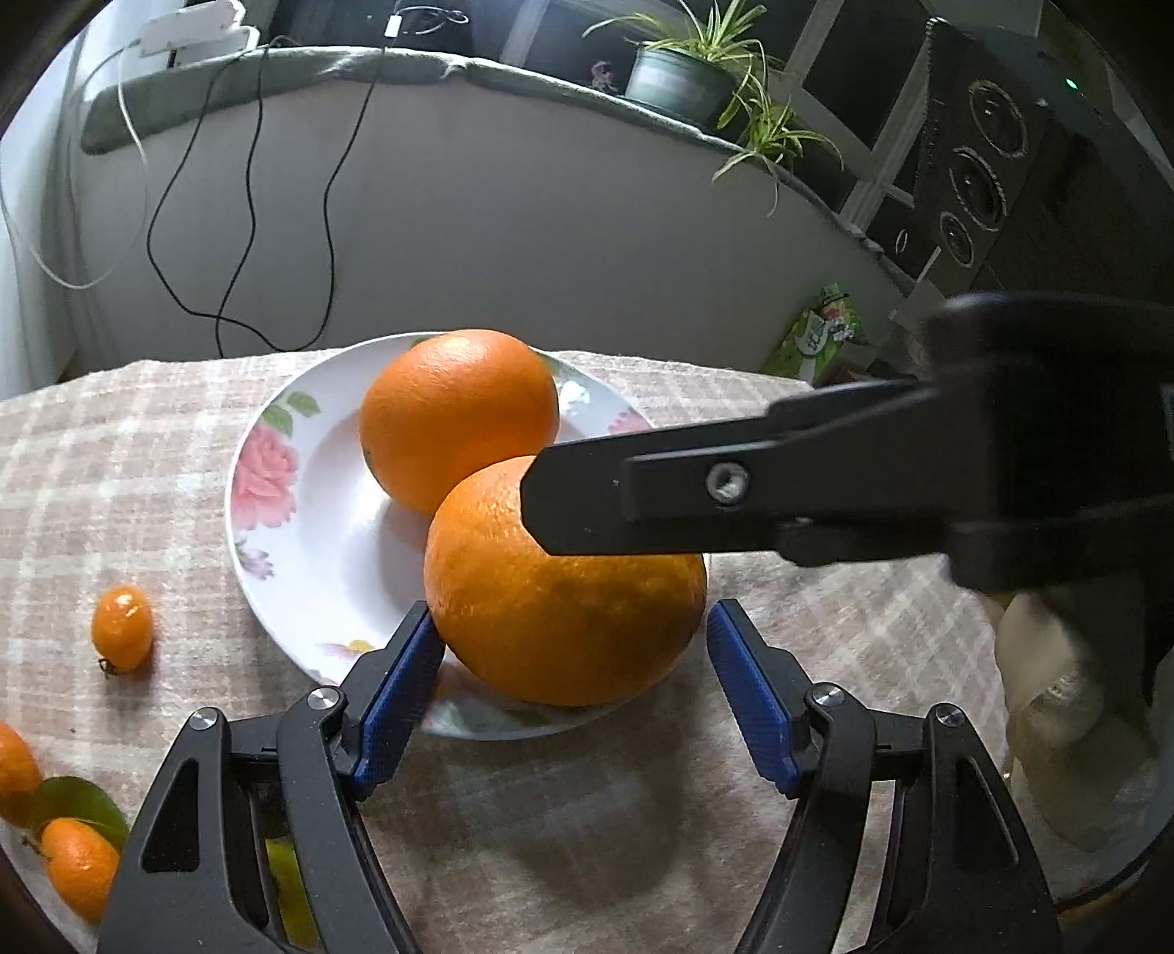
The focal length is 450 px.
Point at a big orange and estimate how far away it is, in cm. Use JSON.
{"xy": [556, 630], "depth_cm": 8.7}
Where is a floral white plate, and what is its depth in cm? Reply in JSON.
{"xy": [328, 558], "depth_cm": 13.3}
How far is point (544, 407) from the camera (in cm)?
14.4
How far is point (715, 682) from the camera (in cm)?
16.4
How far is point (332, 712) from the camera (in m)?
0.07
